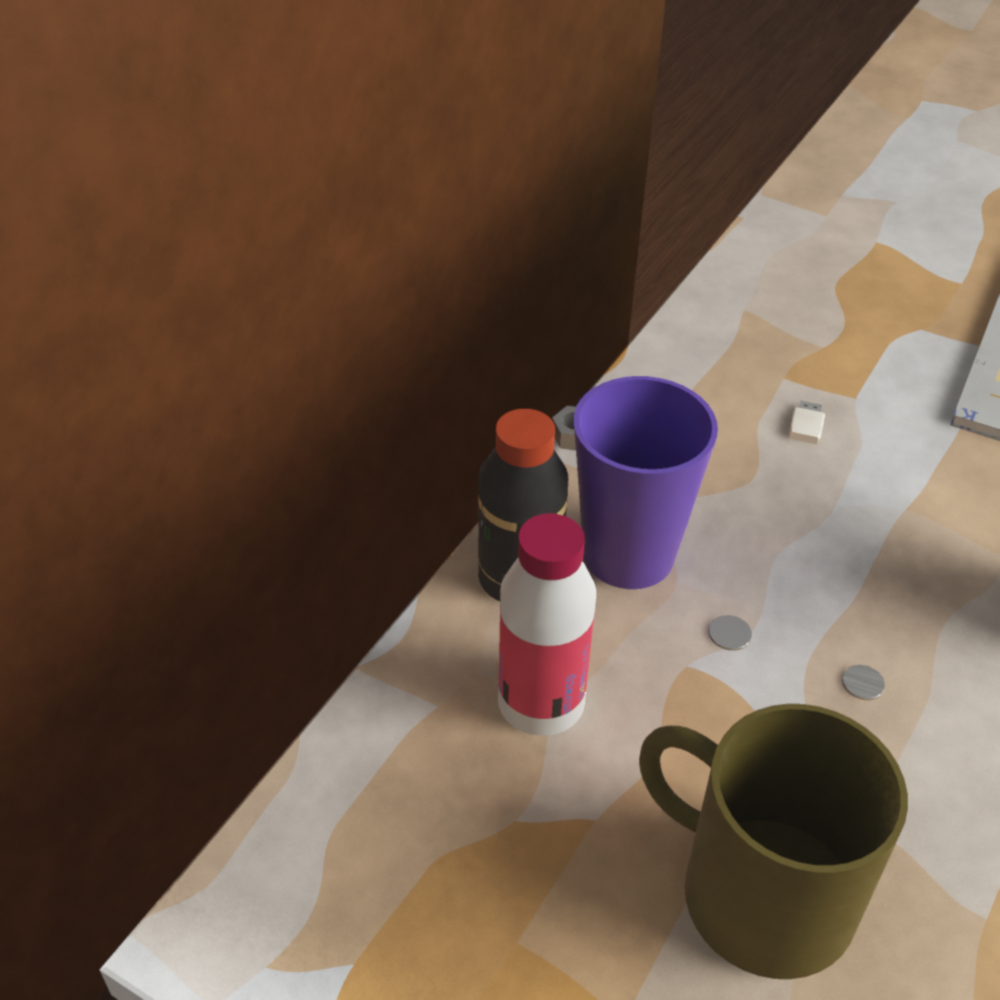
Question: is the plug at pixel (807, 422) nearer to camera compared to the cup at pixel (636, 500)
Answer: No

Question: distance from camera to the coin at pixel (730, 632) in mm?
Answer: Approximately 724 mm

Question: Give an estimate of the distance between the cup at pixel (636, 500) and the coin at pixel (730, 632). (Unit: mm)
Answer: Approximately 100 mm

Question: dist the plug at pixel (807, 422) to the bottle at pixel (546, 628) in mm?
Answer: Approximately 302 mm

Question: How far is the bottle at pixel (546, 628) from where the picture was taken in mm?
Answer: Approximately 615 mm

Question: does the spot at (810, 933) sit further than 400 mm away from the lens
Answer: Yes

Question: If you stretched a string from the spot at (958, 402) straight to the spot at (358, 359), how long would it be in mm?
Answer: Approximately 560 mm

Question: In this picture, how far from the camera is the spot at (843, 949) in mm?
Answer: Approximately 591 mm

